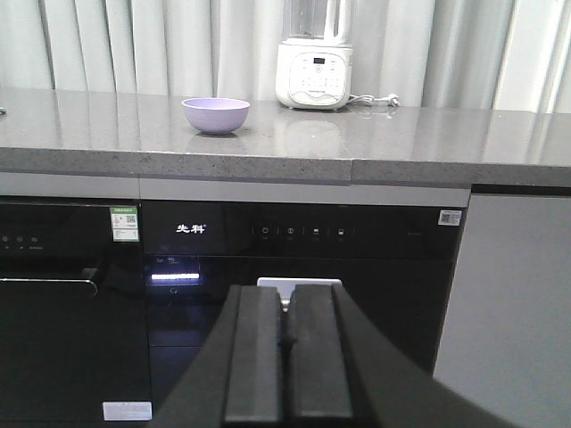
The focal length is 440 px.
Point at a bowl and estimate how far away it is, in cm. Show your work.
Position in the image: (216, 115)
Edges: (185, 114), (245, 118)
Size in the image = √((245 − 185)² + (118 − 114)²) = 60 px
True size ≈ 11.6 cm
Depth = focal length × true size / size in the image = 440 × 11.6 / 60 = 85.1 cm
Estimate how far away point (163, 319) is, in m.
0.871
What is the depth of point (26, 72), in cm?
131.7
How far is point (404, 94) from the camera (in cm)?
137.1
